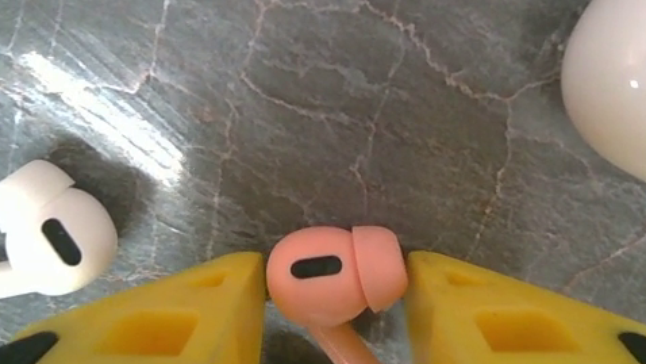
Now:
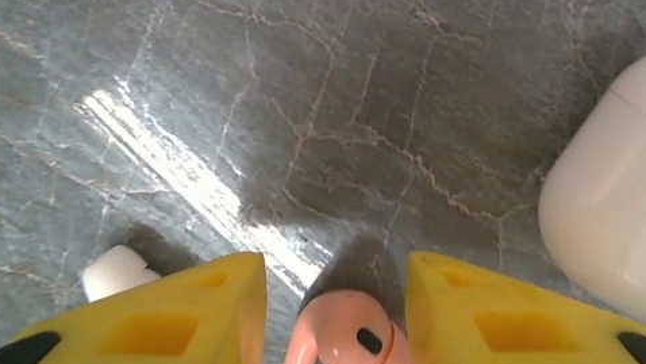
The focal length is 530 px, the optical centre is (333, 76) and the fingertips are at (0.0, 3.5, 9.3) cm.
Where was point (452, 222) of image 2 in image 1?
[451, 108]
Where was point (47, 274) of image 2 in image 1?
out of view
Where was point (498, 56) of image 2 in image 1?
out of view
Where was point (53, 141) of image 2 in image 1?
out of view
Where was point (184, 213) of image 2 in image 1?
[120, 115]
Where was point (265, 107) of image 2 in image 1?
out of view
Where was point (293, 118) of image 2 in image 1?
out of view
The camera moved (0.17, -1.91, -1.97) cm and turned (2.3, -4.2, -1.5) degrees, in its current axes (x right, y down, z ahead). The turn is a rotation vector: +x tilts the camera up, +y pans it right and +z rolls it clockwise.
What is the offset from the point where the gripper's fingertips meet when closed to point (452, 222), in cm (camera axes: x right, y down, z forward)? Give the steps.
Same point in image 1: (451, 108)
Lens distortion: small
Corrected for the turn = (451, 108) rotated by (-2.3, 4.2, 1.5) degrees = (492, 134)
Shift in y = 134 - 222 = -88 px
Pixels from centre = 134 - 76 = 58 px
Depth = (focal length * move down - pixels from centre * move ahead) / shift = (530 * (-1.91) - 58 * (-1.97)) / (-88) = (-1012.3 - (-114.26)) / (-88) = -898.04 / (-88) = 10.2 cm
Right of the camera = (x - centre x) * depth / focal length = (452 - 333) * 10.2 / 530 = 2.3 cm
Down from the camera = (y - centre y) * depth / focal length = (222 - 76) * 10.2 / 530 = 2.8 cm
From the fingertips = (right, down, depth) - fingertips = (2.3, 2.8, 10.2) - (0.0, 3.5, 9.3) = (2.3, -0.7, 0.9) cm
Between the fingers? maybe
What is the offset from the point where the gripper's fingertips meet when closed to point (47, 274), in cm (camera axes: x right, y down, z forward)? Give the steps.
Same point in image 1: out of view, so can't triangulate
Depth ≈ 11.8 cm
Right of the camera = (x - centre x) * depth / focal length = (47 - 333) * 11.8 / 530 = -6.4 cm
Down from the camera = (y - centre y) * depth / focal length = (274 - 76) * 11.8 / 530 = 4.4 cm
From the fingertips = (right, down, depth) - fingertips = (-6.4, 4.4, 11.8) - (0.0, 3.5, 9.3) = (-6.4, 0.9, 2.5) cm
Between the fingers? no
